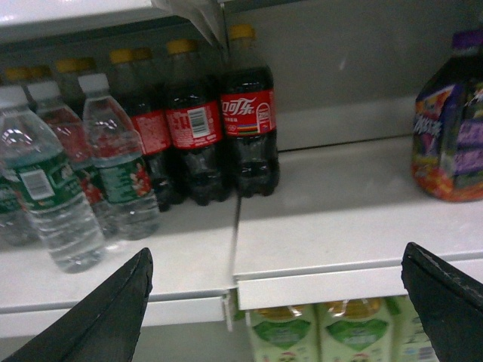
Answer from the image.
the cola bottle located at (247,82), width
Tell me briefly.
About 7.3 cm, judging by the image.
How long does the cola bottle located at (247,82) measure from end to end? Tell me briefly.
24.8 cm.
